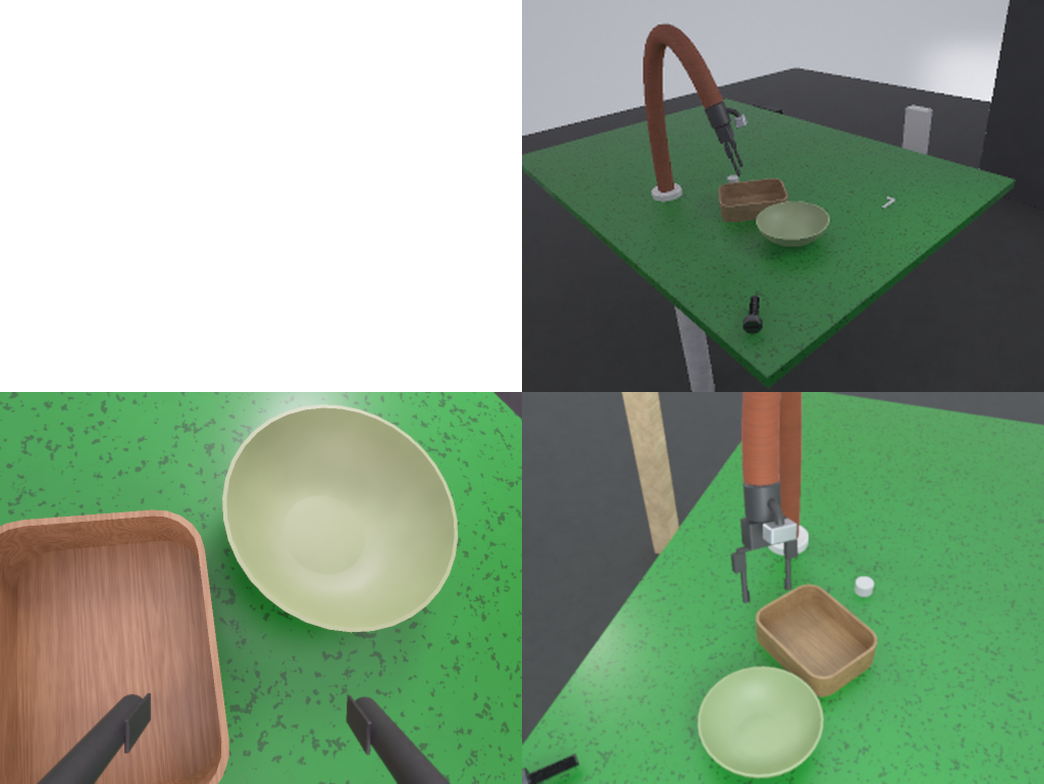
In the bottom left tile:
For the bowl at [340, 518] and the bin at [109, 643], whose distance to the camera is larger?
The bowl is deeper.
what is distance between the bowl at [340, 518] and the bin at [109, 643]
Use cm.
Roughly 22.2 centimetres.
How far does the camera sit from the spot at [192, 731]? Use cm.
24.5 centimetres or so.
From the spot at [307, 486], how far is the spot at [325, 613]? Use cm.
That's roughly 12.3 centimetres.
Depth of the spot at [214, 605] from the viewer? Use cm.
27.2 centimetres, roughly.
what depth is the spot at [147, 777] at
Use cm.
Approximately 23.4 centimetres.
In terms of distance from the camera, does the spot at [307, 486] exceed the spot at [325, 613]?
yes
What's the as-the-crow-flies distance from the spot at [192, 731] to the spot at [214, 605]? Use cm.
Just about 9.7 centimetres.
